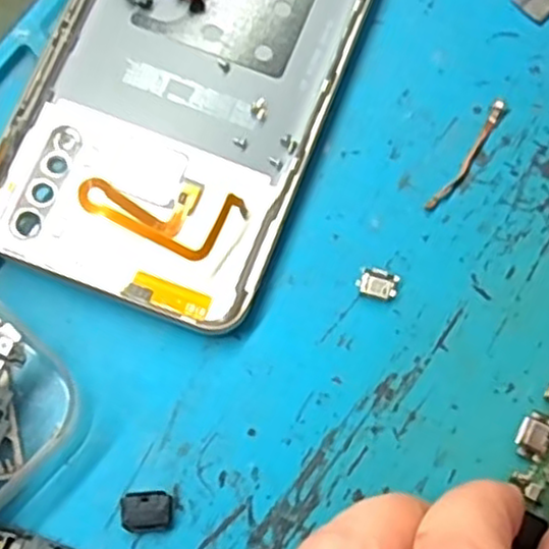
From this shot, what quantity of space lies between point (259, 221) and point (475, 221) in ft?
0.189

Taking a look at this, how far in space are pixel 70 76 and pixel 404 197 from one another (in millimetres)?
97

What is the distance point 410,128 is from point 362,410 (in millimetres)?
80

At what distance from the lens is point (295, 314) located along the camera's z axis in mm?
191

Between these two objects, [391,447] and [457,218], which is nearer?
[391,447]

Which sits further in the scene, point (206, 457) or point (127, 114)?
point (127, 114)

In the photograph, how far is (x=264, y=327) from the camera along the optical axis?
0.622 ft

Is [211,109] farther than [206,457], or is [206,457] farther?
[211,109]

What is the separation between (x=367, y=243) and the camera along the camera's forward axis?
19.8 cm

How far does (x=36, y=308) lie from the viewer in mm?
189

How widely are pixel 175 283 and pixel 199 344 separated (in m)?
0.017

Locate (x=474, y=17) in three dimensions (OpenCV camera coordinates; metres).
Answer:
(0.057, -0.073, 0.222)

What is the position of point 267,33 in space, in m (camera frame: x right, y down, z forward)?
(-0.002, -0.067, 0.216)

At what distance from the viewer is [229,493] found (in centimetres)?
17.5

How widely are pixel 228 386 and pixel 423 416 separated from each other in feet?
0.162

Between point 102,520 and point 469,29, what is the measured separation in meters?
0.169

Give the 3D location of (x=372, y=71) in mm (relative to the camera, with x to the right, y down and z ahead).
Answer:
(27, -56, 216)

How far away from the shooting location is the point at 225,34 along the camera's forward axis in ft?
0.705

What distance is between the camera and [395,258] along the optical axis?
197 mm

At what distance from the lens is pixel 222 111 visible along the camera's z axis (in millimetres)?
208

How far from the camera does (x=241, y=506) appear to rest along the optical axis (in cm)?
17.4
